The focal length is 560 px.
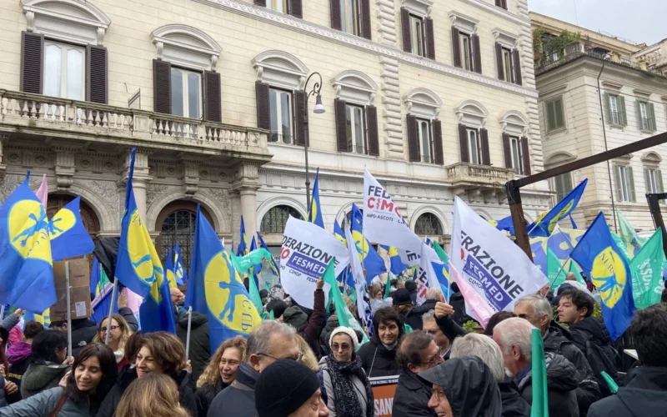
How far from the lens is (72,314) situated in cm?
622

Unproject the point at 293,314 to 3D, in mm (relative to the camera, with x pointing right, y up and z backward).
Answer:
(-457, -1227, -6434)

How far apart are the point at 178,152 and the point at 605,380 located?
1301 cm

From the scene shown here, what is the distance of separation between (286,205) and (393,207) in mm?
10255

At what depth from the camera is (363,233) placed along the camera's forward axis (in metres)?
8.05

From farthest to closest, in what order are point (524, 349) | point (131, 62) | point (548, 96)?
point (548, 96) > point (131, 62) > point (524, 349)

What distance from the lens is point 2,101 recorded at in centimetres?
1262

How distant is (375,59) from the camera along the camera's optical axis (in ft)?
68.6

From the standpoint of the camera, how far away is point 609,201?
28219 millimetres

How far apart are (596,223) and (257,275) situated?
6953 mm

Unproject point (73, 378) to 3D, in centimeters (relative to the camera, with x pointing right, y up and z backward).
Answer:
(-160, -105, -343)

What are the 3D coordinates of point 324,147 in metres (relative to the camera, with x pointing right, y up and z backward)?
(-0.30, 2.09, -19.03)

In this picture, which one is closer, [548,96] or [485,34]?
[485,34]

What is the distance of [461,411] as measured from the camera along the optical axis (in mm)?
2598

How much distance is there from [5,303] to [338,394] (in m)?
3.62

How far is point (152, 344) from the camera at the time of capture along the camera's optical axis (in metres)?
3.53

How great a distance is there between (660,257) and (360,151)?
533 inches

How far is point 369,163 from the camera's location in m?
20.0

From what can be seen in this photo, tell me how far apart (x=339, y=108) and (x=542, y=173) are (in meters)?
12.9

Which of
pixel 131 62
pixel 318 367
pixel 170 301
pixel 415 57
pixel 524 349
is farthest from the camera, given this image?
pixel 415 57

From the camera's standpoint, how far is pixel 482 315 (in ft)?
16.1

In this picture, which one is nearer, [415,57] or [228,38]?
[228,38]

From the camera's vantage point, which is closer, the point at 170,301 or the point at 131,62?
the point at 170,301
